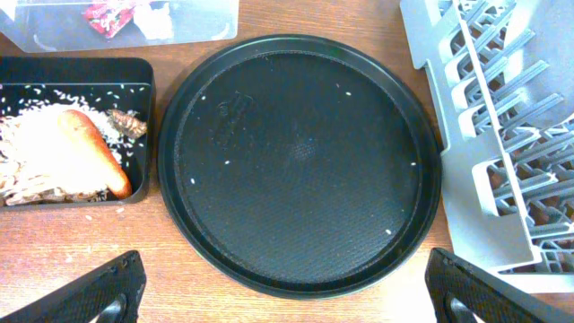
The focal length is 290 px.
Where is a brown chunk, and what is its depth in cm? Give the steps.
Location: (128, 123)
Endpoints: (119, 132), (132, 114)
Size in the image = √((132 - 119)² + (132 - 114)²) = 22 px
Physical size ≈ 2.7 cm
Distance from the camera = focal length · physical size / size in the image = 290 · 2.7 / 22 = 35.6 cm
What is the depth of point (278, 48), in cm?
43.5
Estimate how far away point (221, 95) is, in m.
0.40
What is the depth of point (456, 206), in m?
0.36
